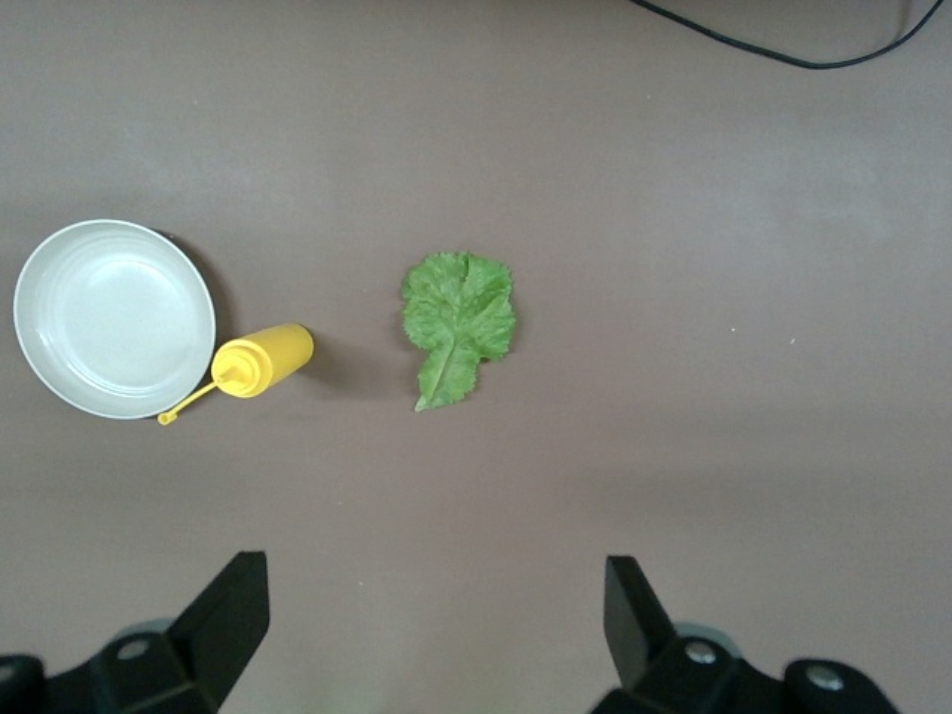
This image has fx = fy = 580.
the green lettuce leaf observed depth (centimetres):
57.0
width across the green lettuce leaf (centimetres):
10.7
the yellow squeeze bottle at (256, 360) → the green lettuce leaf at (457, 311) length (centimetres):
20.0
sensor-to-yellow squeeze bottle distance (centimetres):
44.9
